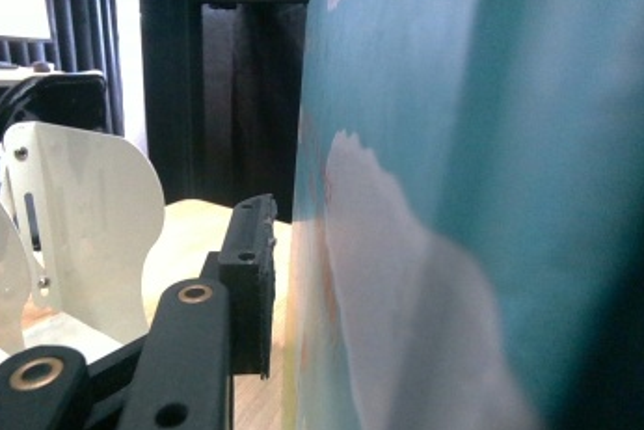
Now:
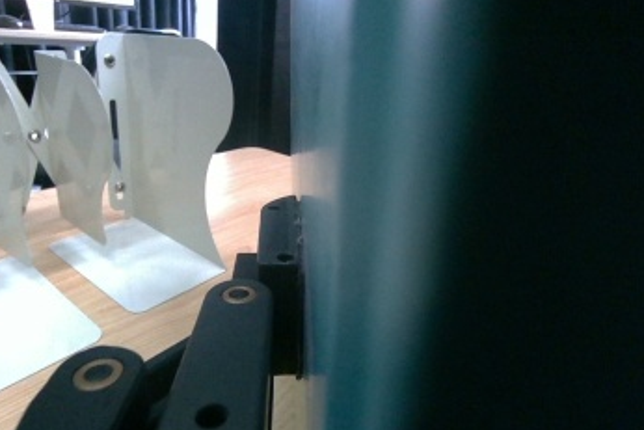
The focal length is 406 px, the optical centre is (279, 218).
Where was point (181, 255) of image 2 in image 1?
hidden
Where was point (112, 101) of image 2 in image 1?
[27, 194]
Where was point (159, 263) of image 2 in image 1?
hidden
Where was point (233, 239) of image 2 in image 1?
hidden
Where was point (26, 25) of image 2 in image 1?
out of view
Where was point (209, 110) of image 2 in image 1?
[139, 209]
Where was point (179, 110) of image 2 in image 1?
[105, 206]
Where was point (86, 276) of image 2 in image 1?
hidden
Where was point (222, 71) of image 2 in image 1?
[150, 171]
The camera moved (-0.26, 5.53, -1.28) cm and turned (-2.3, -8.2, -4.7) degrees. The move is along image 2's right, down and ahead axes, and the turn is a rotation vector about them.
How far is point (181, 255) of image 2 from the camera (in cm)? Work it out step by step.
In image 1: hidden, so can't triangulate
Estimated depth ≈ 34.7 cm
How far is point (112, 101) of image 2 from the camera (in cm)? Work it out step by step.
In image 1: (27, 194)
Lens distortion: small
Without the rotation = (27, 194) rotated by (2.3, 8.2, 4.7) degrees = (104, 163)
Shift in y = 163 - 101 = 62 px
Pixels from centre = 163 - 218 = -55 px
Depth = (focal length · move down - pixels from centre · move ahead) / shift = (406 · 5.53 - (-55) · (-1.28)) / 62 = (2245.18 - 70.4) / 62 = 2174.78 / 62 = 35.1 cm
